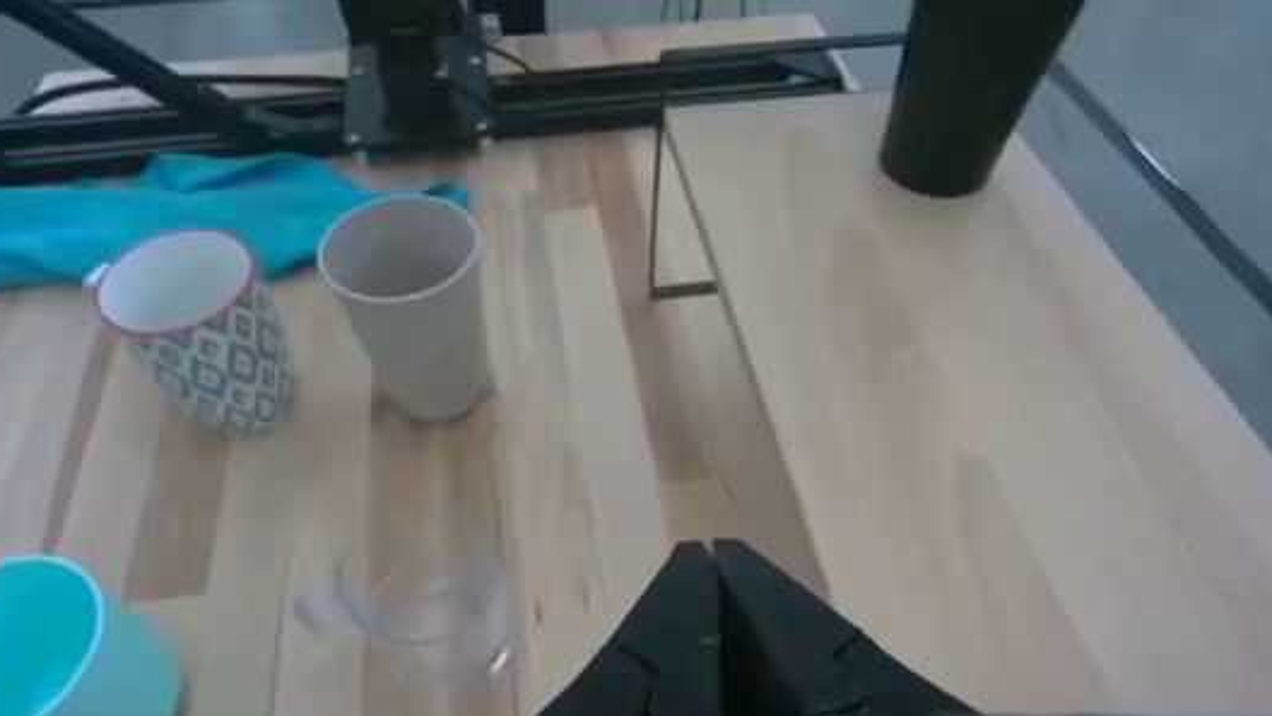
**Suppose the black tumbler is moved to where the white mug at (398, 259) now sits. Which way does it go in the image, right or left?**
left

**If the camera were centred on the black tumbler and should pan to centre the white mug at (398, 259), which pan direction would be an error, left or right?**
right

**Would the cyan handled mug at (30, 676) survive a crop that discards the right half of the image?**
yes

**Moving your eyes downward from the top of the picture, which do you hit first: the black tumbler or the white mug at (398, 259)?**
the black tumbler

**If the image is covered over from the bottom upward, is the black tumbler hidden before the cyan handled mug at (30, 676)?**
no

